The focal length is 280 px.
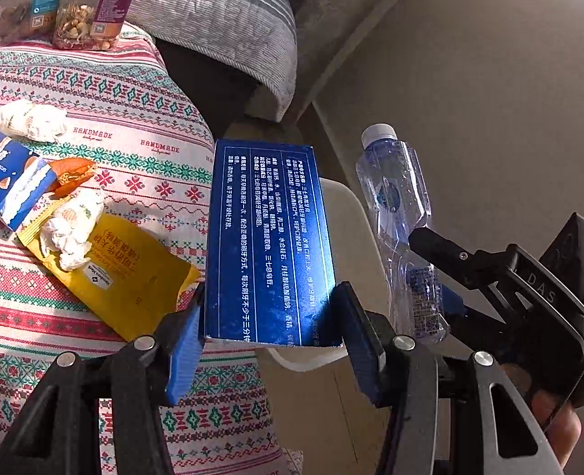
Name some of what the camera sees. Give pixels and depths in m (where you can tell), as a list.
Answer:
- striped grey cushion [212, 10]: 0.297 m
- patterned tablecloth [53, 306]: 0.138 m
- blue snack wrapper [3, 179]
- blue carton box [269, 238]: 0.120 m
- yellow packet [122, 279]: 0.169 m
- white bin [349, 210]: 0.423 m

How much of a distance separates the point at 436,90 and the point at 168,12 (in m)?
0.60

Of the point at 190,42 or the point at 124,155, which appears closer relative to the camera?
the point at 124,155

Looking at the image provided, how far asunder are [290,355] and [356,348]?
0.565 ft

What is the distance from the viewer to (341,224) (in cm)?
43.5

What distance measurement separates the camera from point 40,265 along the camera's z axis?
139mm

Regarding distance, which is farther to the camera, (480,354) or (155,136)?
(155,136)

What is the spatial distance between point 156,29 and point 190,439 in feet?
1.64

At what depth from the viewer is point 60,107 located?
0.599ft

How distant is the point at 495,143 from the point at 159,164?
0.62 m

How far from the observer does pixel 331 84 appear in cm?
80.3

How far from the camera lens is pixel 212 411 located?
0.588 feet

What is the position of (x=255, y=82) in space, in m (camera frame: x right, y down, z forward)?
(-0.065, -0.283, 0.455)

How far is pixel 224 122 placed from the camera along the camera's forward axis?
54.0 centimetres

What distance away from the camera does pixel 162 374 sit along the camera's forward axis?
0.07 m

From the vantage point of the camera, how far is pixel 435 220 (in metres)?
0.59

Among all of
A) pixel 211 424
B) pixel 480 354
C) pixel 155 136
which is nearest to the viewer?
pixel 480 354

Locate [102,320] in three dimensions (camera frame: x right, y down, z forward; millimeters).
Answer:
(-133, 62, 160)
